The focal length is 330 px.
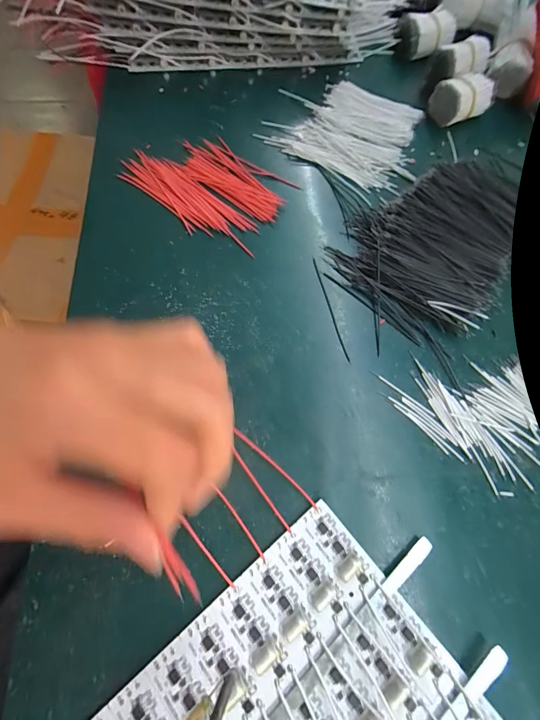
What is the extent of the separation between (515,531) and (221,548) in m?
0.159

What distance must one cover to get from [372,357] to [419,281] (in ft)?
0.222

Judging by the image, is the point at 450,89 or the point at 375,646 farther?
the point at 450,89

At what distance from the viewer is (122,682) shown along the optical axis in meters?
0.144

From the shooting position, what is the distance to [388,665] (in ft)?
0.494

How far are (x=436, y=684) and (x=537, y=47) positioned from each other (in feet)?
1.608

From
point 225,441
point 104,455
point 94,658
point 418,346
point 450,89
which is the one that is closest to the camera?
point 104,455

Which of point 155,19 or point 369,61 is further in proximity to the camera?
point 369,61

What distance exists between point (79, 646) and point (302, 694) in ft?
0.336

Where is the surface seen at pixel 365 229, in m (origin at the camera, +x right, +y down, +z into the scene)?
(0.072, -0.098, 0.247)

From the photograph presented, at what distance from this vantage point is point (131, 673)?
0.145 metres

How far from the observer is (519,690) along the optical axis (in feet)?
0.497

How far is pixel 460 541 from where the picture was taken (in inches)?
6.91

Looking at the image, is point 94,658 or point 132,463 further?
point 94,658

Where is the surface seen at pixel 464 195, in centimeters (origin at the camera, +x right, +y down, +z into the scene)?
(14.7, -12.5, 24.9)

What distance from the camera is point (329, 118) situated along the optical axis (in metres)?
0.300

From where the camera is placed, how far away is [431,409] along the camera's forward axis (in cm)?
20.2

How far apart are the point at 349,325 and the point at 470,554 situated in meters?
0.145

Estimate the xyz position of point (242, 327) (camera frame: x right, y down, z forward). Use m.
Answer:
(-0.018, -0.021, 0.216)

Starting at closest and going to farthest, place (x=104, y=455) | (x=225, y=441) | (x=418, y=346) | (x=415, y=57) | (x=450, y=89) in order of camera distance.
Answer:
1. (x=104, y=455)
2. (x=225, y=441)
3. (x=418, y=346)
4. (x=450, y=89)
5. (x=415, y=57)

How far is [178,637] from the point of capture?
0.495 ft

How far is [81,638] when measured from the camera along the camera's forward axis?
15.0 centimetres

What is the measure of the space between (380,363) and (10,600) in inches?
12.49
